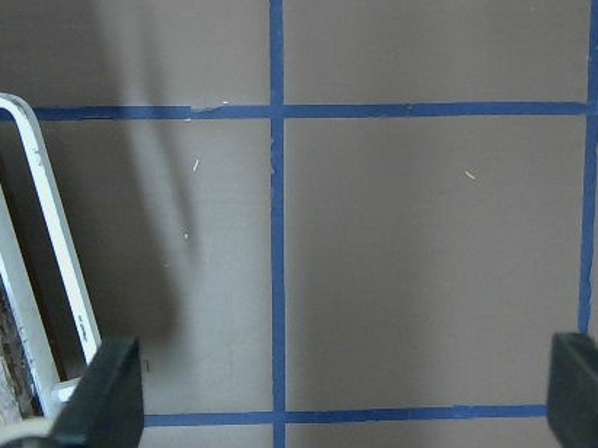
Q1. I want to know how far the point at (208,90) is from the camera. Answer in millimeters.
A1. Looks like 493 mm.

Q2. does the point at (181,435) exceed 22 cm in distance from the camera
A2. Yes

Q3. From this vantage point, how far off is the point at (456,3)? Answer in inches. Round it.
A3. 19 in, roughly.

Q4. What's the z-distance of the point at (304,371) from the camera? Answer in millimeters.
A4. 531 mm, roughly.

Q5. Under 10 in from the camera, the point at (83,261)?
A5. No

